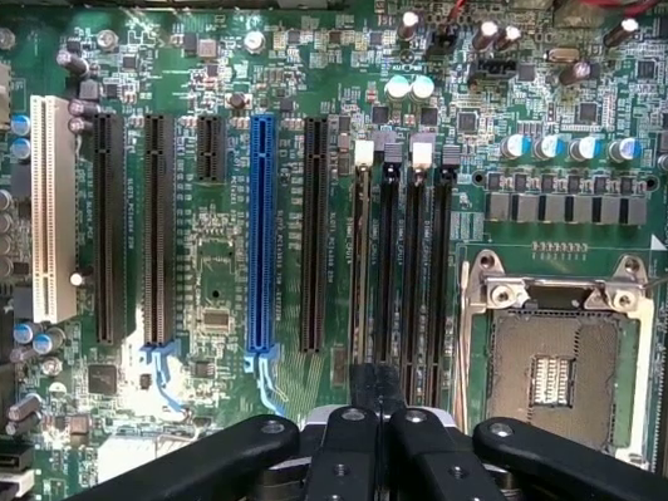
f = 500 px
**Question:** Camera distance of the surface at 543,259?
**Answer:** 192 mm

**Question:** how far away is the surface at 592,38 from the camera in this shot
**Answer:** 183 mm

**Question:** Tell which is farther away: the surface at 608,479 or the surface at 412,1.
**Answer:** the surface at 412,1

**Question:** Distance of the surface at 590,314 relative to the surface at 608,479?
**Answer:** 119 mm

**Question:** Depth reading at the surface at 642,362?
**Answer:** 194 mm

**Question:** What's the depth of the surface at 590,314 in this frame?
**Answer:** 192 mm

